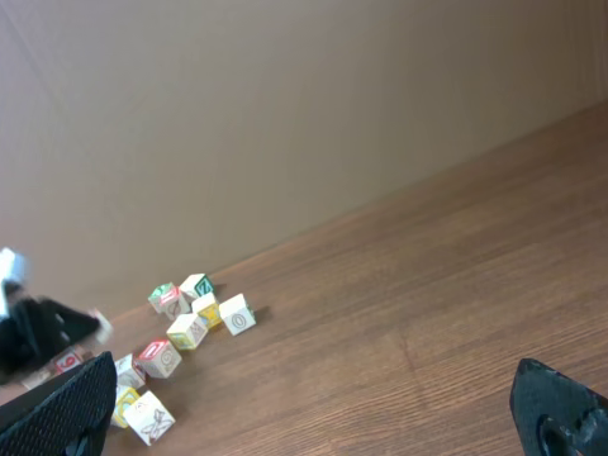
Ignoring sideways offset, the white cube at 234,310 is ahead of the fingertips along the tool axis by 30.9 cm.
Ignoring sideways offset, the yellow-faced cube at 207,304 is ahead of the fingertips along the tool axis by 34.1 cm.
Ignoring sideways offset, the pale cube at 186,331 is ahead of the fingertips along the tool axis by 30.7 cm.
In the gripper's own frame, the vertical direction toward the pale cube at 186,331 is down.
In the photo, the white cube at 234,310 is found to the left of the gripper.
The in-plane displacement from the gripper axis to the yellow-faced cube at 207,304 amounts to 13.2 cm to the left and 22.1 cm down.
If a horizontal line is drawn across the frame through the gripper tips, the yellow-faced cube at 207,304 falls above it.
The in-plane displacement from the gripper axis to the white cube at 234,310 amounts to 9.1 cm to the left and 20.7 cm down.
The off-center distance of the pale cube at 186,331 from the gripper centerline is 14.9 cm to the left.
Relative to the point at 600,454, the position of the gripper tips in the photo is higher.
